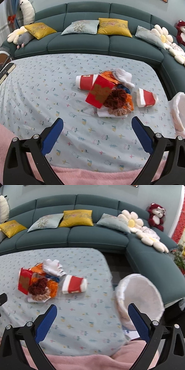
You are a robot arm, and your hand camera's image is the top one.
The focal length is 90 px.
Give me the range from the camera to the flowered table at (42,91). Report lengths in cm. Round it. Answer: 34 centimetres
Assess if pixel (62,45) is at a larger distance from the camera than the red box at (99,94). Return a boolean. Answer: true
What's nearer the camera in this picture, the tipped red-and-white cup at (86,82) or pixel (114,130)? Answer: pixel (114,130)
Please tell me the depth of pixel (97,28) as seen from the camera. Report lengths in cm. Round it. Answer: 94 centimetres
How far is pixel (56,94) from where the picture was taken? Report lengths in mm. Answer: 335 millimetres
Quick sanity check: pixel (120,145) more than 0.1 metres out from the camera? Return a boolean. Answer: true
